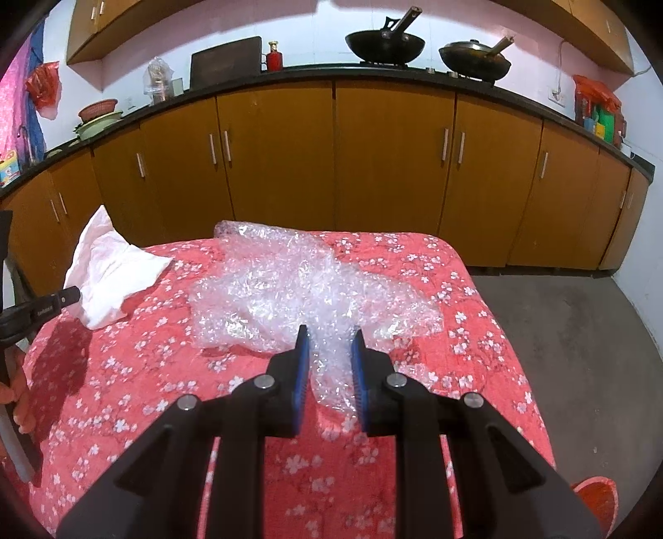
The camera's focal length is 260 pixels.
3D distance between point (508, 337) and point (389, 268)	79 centimeters
lens-to-point (291, 354) distance	10 centimeters
range offset point (395, 214) behind point (209, 377)	69 centimeters
